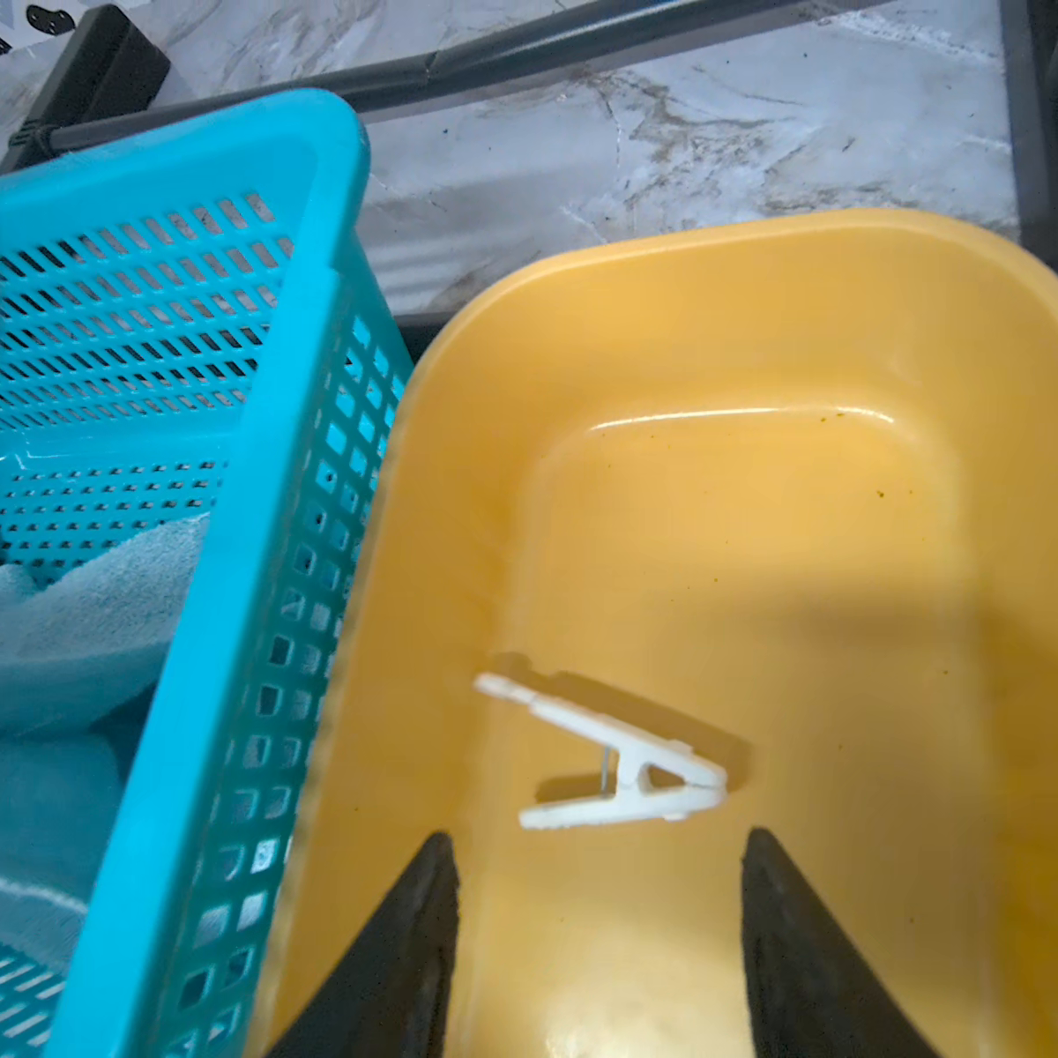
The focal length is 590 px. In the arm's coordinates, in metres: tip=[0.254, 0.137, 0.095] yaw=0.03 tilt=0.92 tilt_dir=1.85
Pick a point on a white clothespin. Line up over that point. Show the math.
White clothespin: pixel (641, 784)
Where the gripper would land: (688, 840)
Gap right in the image ≈ -0.012 m
Gap up in the image ≈ 0.013 m
Image right, in the arm's axes = (cos(yaw), sin(yaw)) = (cos(0.03), sin(0.03)) = (1.000, 0.030)
Image up, in the arm's axes = (-sin(yaw), cos(yaw)) = (-0.030, 1.000)
Move = gap right × image right + gap up × image up = -0.012 × (1.000, 0.030) + 0.013 × (-0.030, 1.000) = (-0.012, 0.013) m
Target = tip + move = (0.254, 0.137) + (-0.012, 0.013) = (0.242, 0.150) m
Length of the move = √((-0.012)² + 0.013²) = 0.018 m
Already lined up (within 0.02 m)? 0.018 < 0.02, so yes
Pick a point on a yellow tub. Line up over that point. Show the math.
Yellow tub: pixel (772, 514)
Where the gripper would land: (688, 840)
Gap right in the image ≈ 0.032 m
Gap up in the image ≈ 0.085 m
Image right, in the arm's axes = (cos(yaw), sin(yaw)) = (cos(0.03), sin(0.03)) = (1.000, 0.030)
Image up, in the arm's axes = (-sin(yaw), cos(yaw)) = (-0.030, 1.000)
Move = gap right × image right + gap up × image up = 0.032 × (1.000, 0.030) + 0.085 × (-0.030, 1.000) = (0.029, 0.086) m
Target = tip + move = (0.254, 0.137) + (0.029, 0.086) = (0.283, 0.223) m
Length of the move = √(0.029² + 0.086²) = 0.091 m
Already lined up (within 0.02 m)? 0.091 ≥ 0.02, so no
